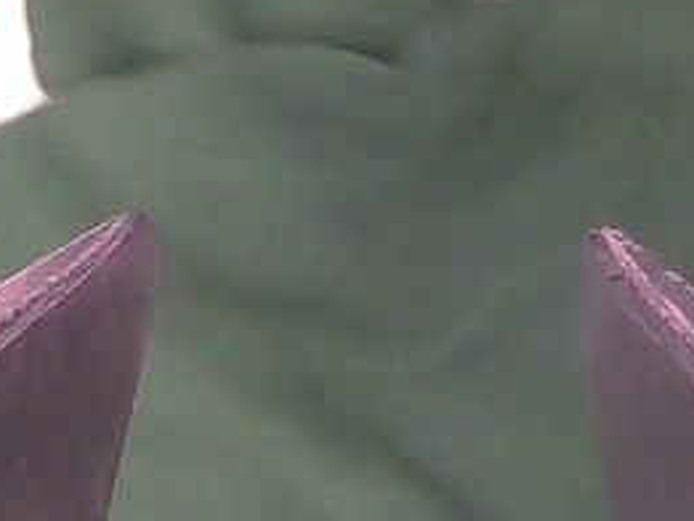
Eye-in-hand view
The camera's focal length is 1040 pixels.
Estimate the camera's range to the point at [405, 410]. Measure in m. Just the number. Answer: 0.292
Estimate the camera's range to the point at [599, 102]. Measure in m. Just the number. Answer: 0.278
Estimate the camera's range to the point at [554, 299]. Measure in m. Just the number. Answer: 0.290
